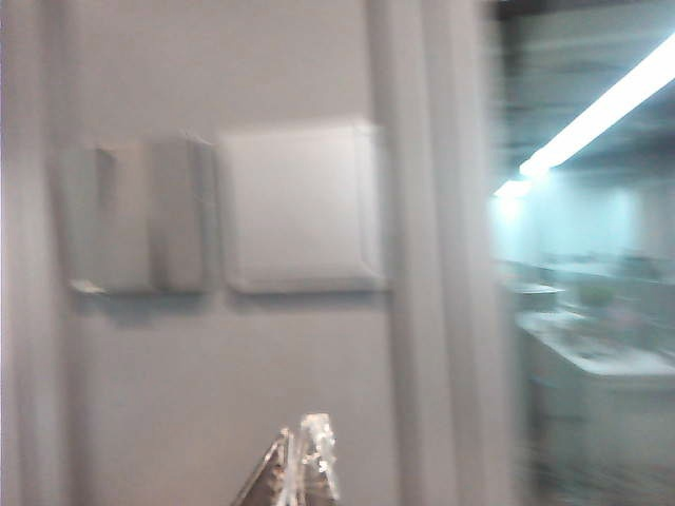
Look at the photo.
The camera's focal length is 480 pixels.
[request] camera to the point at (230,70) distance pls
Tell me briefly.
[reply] The depth of the point at (230,70) is 0.288 metres.
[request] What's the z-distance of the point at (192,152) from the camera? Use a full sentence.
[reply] Along the camera's viewing axis, the point at (192,152) is 0.281 metres out.
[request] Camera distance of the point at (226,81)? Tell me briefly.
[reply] The depth of the point at (226,81) is 0.288 metres.
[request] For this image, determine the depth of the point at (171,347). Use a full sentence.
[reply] Measured from the camera, the point at (171,347) is 0.285 metres away.
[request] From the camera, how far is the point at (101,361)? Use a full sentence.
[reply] The camera's distance to the point at (101,361) comes out to 0.288 metres.
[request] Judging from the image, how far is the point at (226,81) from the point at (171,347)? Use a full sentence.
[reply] The Euclidean distance from the point at (226,81) to the point at (171,347) measures 0.162 metres.
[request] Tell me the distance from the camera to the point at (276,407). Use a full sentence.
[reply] From the viewpoint of this photo, the point at (276,407) is 0.277 metres away.
